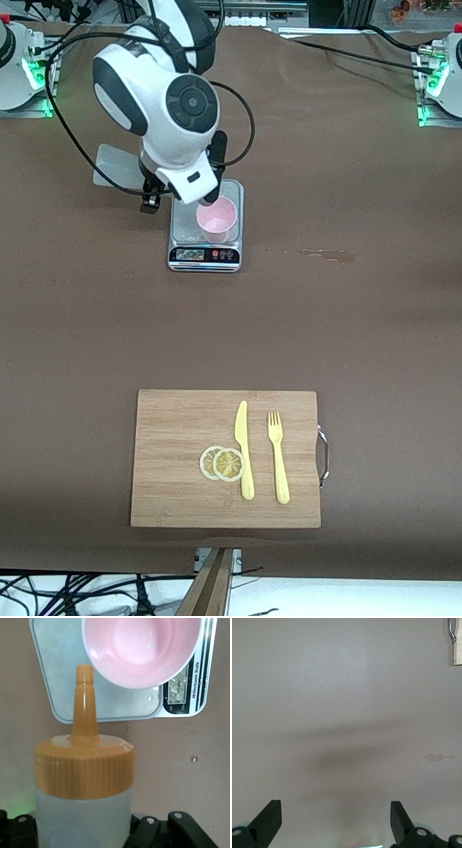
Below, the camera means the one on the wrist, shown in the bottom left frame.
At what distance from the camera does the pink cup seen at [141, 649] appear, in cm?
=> 19.4 cm
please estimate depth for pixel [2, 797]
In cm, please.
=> 41.3 cm
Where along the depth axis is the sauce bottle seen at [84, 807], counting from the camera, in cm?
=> 8.5 cm
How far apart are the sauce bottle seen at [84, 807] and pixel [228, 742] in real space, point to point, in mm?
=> 258 mm
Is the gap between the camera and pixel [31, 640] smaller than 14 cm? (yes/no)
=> no
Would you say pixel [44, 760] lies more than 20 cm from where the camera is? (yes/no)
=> no
